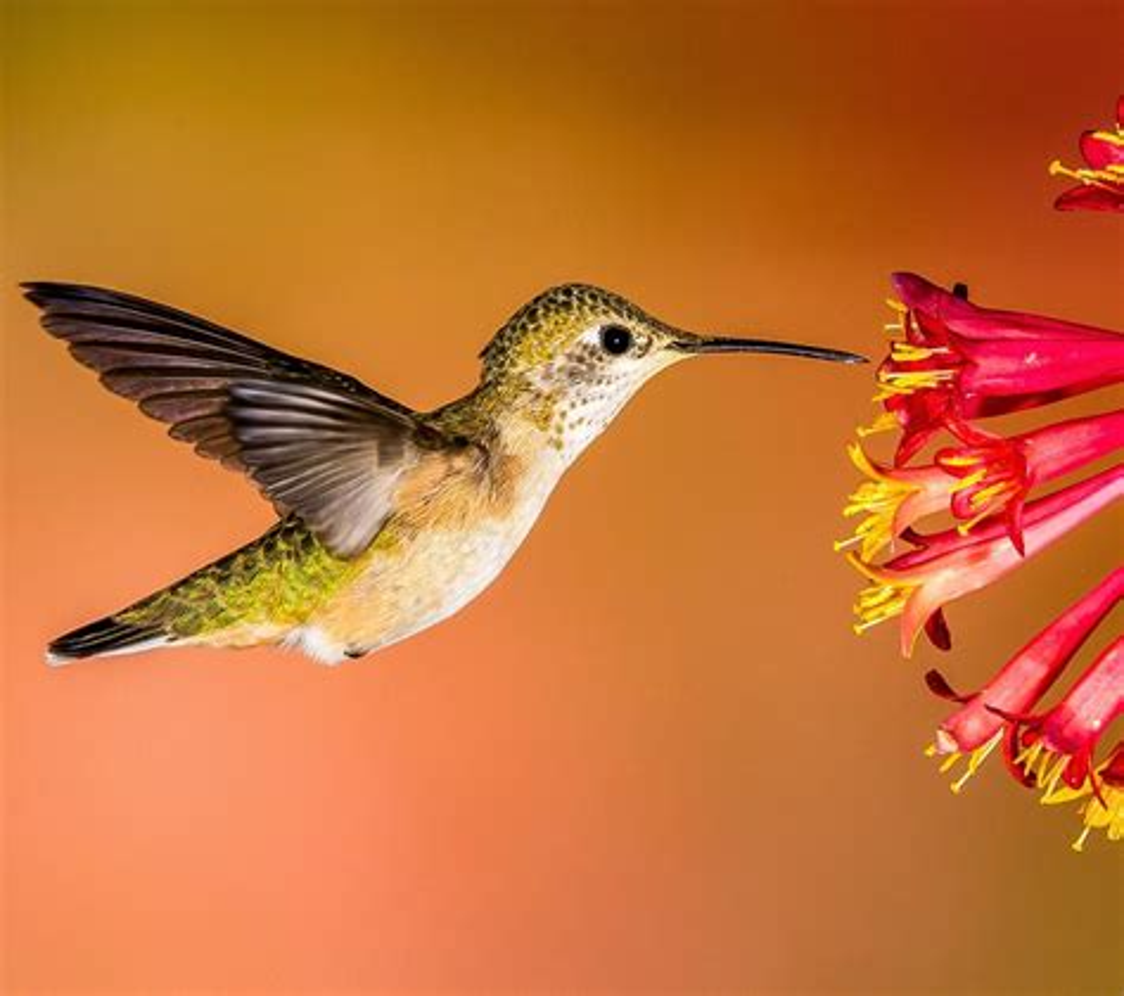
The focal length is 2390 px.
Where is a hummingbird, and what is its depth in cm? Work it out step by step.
Location: (363, 461)
Edges: (50, 646), (861, 361)
Size in the image = sqrt((861 - 50)**2 + (646 - 361)**2) = 860 px
Actual size ~ 8.4 cm
Distance = focal length * actual size / size in the image = 2390 * 8.4 / 860 = 23.3 cm
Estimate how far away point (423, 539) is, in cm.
23.9
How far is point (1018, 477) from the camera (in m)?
0.20
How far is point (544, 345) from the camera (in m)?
0.23
